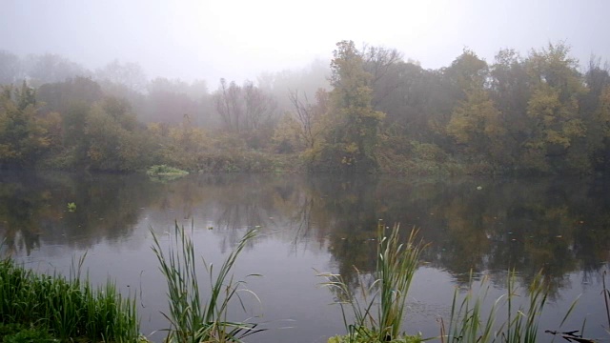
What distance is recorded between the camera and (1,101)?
104 feet

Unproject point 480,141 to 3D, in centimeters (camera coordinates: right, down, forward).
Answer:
(1164, -199, 2964)

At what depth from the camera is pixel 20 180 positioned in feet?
75.1

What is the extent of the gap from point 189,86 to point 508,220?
69549mm

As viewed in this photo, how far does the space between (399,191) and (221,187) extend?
26.4 ft

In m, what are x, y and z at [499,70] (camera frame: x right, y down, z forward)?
(13.32, -6.94, 30.61)

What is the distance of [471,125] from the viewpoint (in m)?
28.7

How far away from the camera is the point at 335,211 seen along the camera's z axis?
45.1ft

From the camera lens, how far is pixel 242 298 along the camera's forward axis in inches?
245

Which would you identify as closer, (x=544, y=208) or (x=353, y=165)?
(x=544, y=208)

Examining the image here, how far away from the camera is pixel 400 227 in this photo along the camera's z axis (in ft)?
36.6

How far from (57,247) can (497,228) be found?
1000cm

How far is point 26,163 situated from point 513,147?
108ft

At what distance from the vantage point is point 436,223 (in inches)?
467

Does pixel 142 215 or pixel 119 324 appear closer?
pixel 119 324

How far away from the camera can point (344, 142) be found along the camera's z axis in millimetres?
28969

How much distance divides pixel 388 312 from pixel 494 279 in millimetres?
3900

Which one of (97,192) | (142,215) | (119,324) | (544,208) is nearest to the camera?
(119,324)

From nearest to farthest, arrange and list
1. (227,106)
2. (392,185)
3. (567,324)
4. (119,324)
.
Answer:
(119,324), (567,324), (392,185), (227,106)

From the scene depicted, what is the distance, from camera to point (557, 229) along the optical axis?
11273 millimetres

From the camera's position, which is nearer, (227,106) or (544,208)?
(544,208)

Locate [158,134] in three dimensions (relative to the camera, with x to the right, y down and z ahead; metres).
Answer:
(-10.74, -2.69, 32.88)

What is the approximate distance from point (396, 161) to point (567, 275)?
76.4 ft
